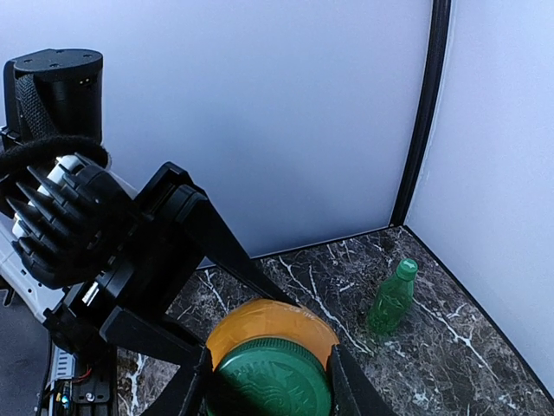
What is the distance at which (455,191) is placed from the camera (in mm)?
580

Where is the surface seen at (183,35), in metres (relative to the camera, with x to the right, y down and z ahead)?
(-0.133, -0.268, 0.391)

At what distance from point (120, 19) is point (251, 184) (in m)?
0.384

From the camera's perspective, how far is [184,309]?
1.701 ft

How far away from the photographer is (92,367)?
1.256ft

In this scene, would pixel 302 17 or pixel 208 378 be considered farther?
pixel 302 17

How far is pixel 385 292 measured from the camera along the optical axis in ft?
1.403

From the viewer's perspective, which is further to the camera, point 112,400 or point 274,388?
point 112,400

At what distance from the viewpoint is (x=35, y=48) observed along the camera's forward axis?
1.027ft

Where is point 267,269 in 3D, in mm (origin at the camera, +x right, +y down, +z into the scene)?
(-2, 126, 612)

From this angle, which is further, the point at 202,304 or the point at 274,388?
the point at 202,304

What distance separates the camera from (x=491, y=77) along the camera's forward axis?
0.427 metres

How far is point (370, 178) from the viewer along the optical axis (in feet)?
2.226

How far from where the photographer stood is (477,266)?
0.537 meters

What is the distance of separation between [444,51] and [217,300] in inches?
28.13

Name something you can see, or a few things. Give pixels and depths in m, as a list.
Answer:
- slim green bottle [391,299]: 0.423 m

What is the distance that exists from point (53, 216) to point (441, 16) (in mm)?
720

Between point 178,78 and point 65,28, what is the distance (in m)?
0.208
